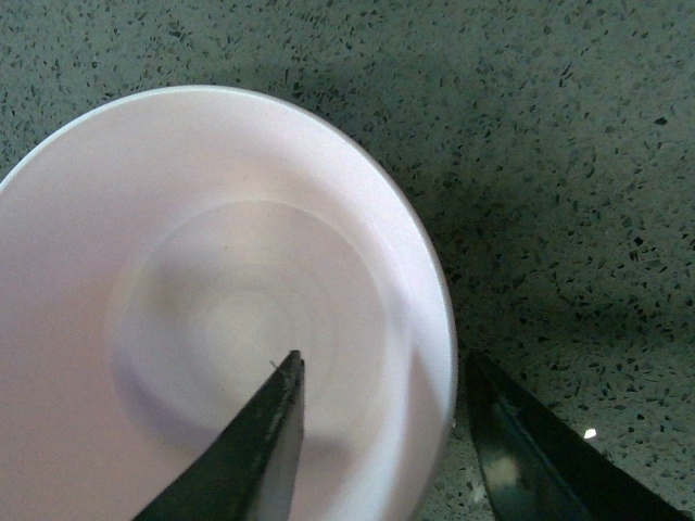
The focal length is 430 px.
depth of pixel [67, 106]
Looking through the camera, pixel [67, 106] is about 15.0 centimeters away.
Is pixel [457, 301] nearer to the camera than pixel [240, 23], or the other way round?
Of pixel [457, 301] and pixel [240, 23], the one nearer the lens is pixel [457, 301].
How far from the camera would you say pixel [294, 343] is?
The camera depth at pixel [294, 343] is 12.7 centimeters.
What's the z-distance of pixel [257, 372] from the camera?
The camera sees pixel [257, 372] at a depth of 12.8 centimeters.
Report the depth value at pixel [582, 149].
Seen from the camera, pixel [582, 149] lies at a depth of 12.1 centimeters.
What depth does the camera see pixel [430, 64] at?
The camera is separated from pixel [430, 64] by 13.1 centimeters.
